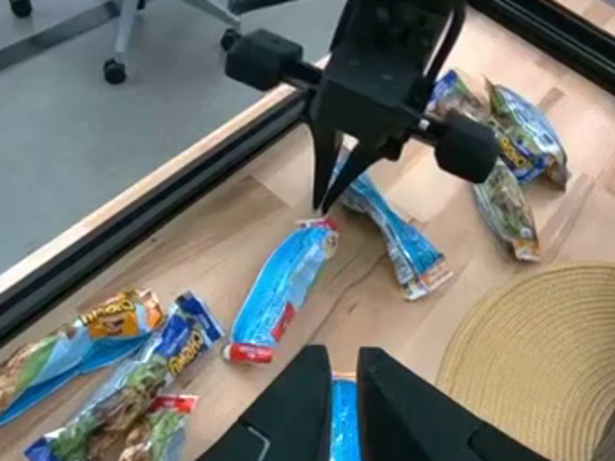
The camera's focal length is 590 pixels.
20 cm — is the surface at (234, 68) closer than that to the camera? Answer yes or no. no
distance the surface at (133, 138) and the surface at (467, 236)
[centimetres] ~126.4 cm
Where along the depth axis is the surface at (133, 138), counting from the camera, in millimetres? ~1570 mm
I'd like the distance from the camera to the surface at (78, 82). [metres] ~1.652 m
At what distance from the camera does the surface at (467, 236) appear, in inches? ~19.0 in
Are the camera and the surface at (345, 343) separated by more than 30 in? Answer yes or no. no
